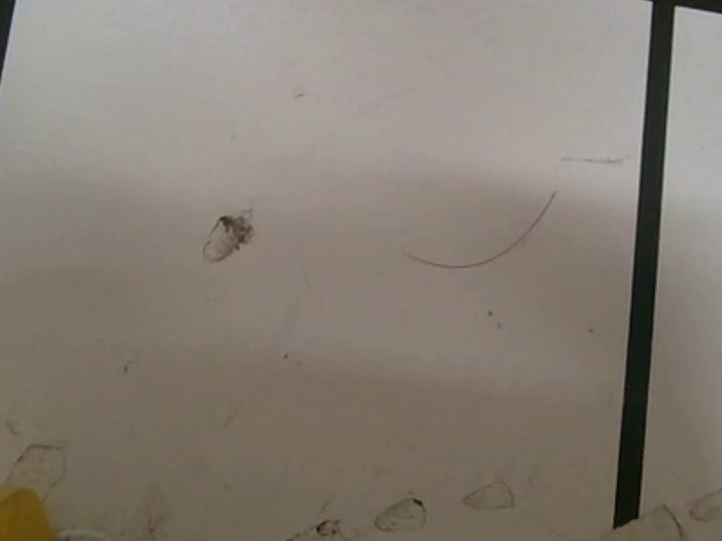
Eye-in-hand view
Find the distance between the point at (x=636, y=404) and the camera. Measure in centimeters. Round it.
11 centimeters.
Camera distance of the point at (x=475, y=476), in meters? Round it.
0.10 meters.
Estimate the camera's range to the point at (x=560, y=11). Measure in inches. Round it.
4 inches.
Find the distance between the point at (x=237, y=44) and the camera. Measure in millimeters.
106 millimeters.
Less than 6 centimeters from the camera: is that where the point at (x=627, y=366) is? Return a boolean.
False
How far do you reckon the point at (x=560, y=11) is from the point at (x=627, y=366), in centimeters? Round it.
6 centimeters.
